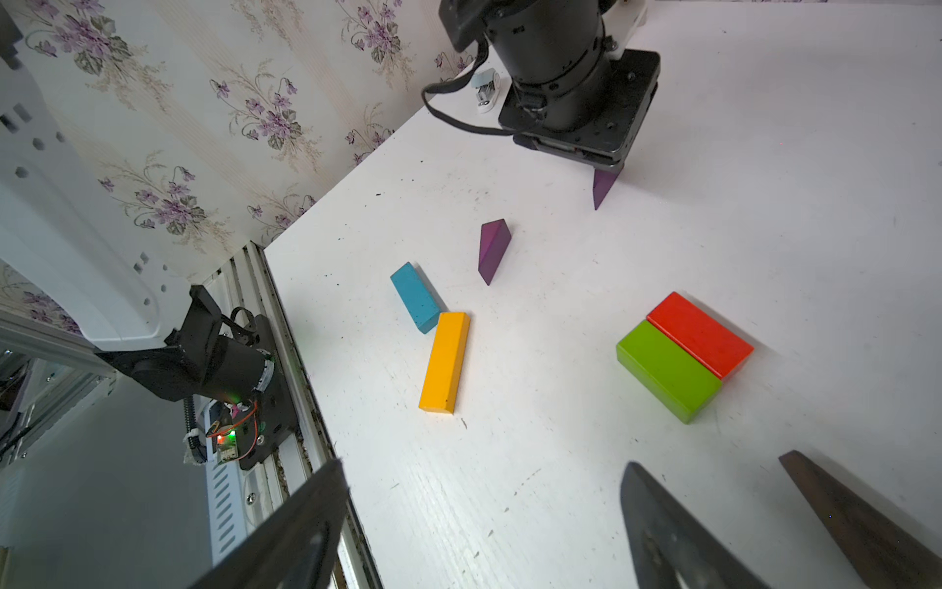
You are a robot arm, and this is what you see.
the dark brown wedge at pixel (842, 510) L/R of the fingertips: Right.
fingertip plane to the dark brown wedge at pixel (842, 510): 4.1 cm.
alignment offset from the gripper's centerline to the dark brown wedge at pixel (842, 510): 18.4 cm right, 7.7 cm down.
